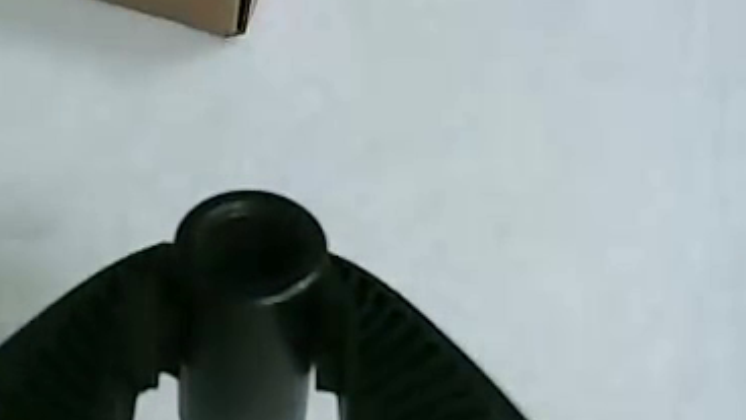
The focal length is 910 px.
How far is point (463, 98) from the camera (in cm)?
27.8
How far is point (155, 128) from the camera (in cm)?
26.0
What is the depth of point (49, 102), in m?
0.261
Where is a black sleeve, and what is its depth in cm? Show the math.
Location: (248, 354)
Edges: (184, 327), (313, 329)
Span in pixels = √((313 − 184)² + (329 − 327)²) = 129 px
Real span ≈ 1.7 cm
Distance from the camera = focal length × real span ÷ span in pixels = 910 × 1.7 ÷ 129 = 12.0 cm
